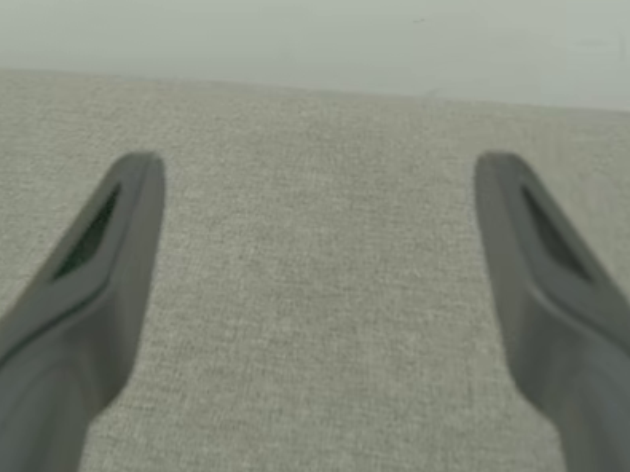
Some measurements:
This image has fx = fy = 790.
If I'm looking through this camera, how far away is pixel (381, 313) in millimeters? approx. 312 mm
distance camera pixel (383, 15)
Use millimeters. approx. 625 mm
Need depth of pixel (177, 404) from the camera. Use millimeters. approx. 279 mm
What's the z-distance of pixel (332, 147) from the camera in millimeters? approx. 416 mm
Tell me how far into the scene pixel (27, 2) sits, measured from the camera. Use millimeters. approx. 657 mm
